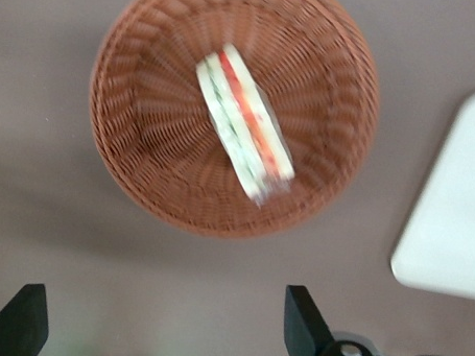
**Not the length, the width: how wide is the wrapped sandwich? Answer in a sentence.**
Edge to edge, the wrapped sandwich spans 2 in.

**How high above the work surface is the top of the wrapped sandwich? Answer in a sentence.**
The top of the wrapped sandwich is 5 in above the work surface.

